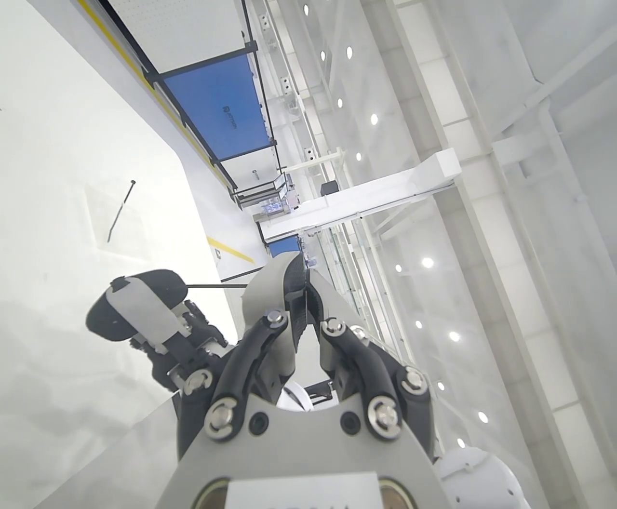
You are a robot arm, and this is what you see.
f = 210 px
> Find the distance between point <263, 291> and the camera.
Estimated at 0.10 meters.
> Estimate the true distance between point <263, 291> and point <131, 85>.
About 1.94 meters apart.
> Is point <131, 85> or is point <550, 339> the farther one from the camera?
It's point <550, 339>.
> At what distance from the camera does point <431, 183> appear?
2.63 meters from the camera.
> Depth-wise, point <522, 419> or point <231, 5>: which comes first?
The nearer one is point <231, 5>.
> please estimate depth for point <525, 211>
Depth: 2.43 meters.
